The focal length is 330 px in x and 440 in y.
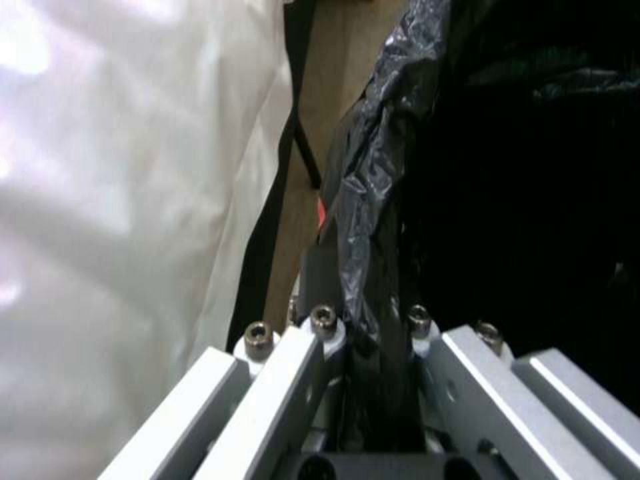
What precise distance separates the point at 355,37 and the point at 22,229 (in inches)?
42.25

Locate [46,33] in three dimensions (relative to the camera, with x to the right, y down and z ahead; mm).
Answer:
(-137, -77, 162)

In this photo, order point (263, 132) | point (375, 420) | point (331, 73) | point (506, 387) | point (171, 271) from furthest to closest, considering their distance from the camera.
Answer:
point (331, 73) > point (263, 132) > point (171, 271) > point (375, 420) > point (506, 387)

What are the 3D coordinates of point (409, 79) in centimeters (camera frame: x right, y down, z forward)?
(3.1, -4.1, 11.1)

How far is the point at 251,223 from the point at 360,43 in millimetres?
868

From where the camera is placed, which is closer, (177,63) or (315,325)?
(315,325)

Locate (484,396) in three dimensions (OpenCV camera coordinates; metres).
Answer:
(0.036, 0.026, 0.070)

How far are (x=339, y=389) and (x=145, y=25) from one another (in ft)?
0.69

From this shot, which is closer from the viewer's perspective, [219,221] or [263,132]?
[219,221]

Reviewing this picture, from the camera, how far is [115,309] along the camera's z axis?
16.6 cm

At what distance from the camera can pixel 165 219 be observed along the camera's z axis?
7.97 inches

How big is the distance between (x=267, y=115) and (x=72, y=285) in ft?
0.74

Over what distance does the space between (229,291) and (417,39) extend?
0.20 metres

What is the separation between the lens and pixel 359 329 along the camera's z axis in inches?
3.62

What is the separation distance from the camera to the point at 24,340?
0.13 metres

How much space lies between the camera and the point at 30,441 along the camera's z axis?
129 millimetres

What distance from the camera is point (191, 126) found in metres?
0.23

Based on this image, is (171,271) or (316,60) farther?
(316,60)

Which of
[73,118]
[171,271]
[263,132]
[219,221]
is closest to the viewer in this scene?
[73,118]

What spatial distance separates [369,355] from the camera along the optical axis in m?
0.09

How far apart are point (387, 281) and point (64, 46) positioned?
0.19m

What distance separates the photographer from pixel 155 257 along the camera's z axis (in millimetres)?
192

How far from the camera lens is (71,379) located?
0.474 ft
